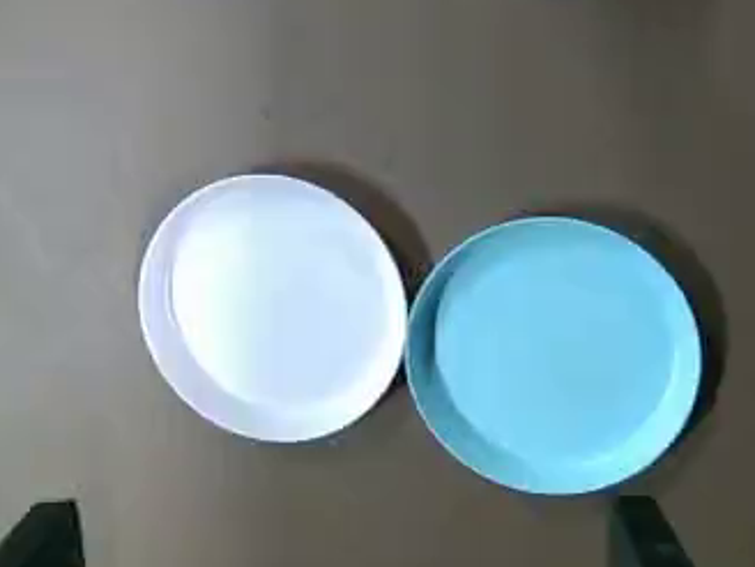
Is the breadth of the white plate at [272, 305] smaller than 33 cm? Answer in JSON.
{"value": true}
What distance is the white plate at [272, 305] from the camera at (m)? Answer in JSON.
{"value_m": 0.603}
